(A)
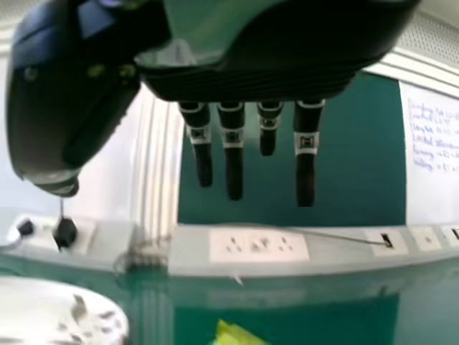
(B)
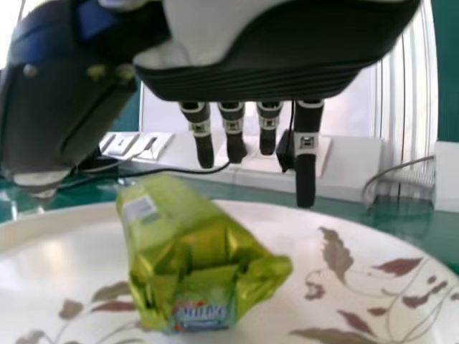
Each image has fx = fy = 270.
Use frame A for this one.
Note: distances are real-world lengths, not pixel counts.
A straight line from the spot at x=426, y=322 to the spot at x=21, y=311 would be 500 mm long.
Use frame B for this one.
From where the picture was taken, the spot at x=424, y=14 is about 369 mm away.
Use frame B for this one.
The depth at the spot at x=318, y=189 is 410 mm.
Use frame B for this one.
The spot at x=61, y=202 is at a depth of 322 mm.
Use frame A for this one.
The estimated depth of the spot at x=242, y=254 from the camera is 548 mm.
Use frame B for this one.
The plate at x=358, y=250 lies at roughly 179 mm from the camera.
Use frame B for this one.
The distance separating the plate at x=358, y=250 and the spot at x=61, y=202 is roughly 364 mm.
